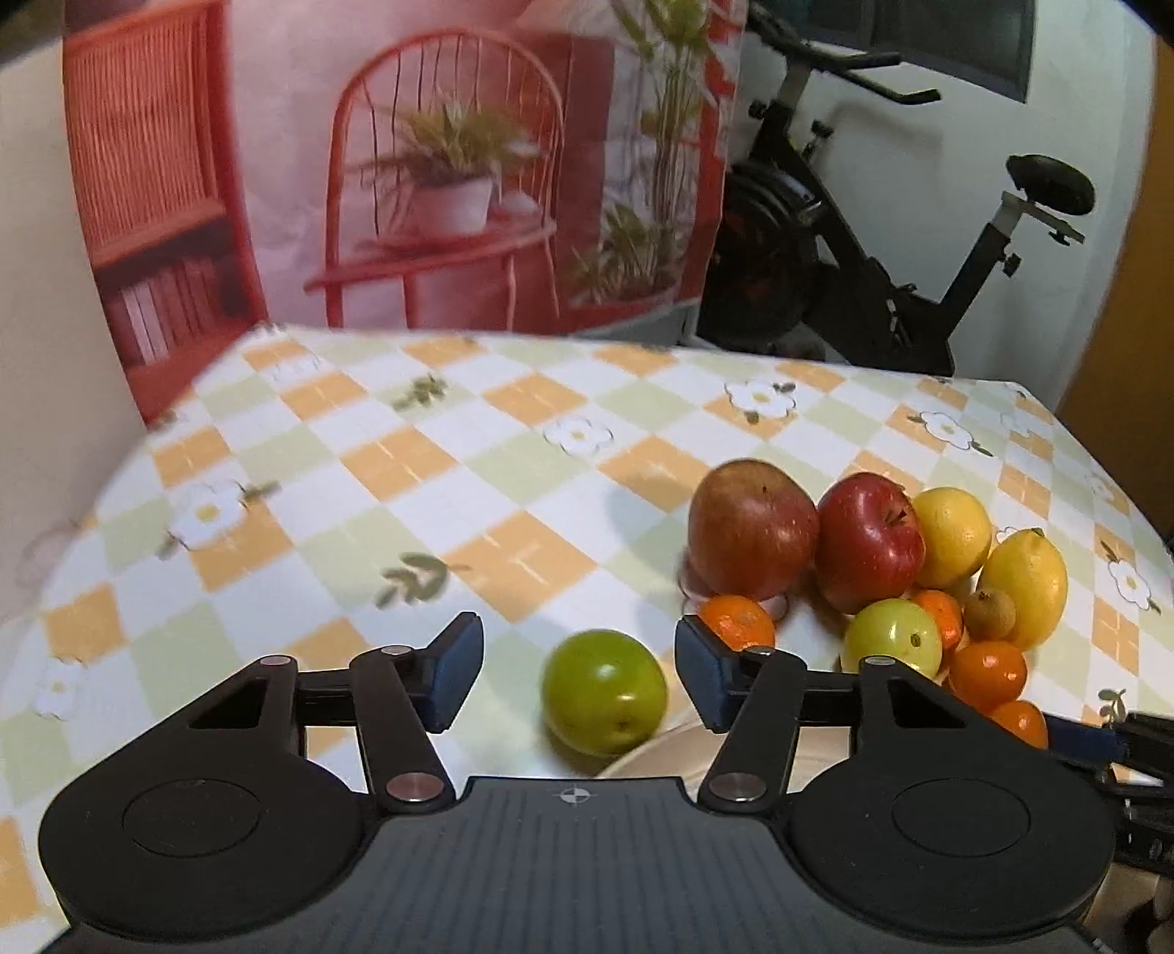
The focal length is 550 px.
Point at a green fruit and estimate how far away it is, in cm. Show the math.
Location: (604, 691)
Opposite edges: (541, 682), (668, 707)
Apparent span = √((668 - 541)² + (707 - 682)²) = 129 px
True span ≈ 4.4 cm
Depth = focal length × true span / apparent span = 550 × 4.4 / 129 = 18.8 cm
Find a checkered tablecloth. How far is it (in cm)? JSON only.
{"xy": [439, 476], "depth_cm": 30.7}
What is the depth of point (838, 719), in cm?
8.9
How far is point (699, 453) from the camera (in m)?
0.34
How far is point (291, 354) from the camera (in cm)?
41.5
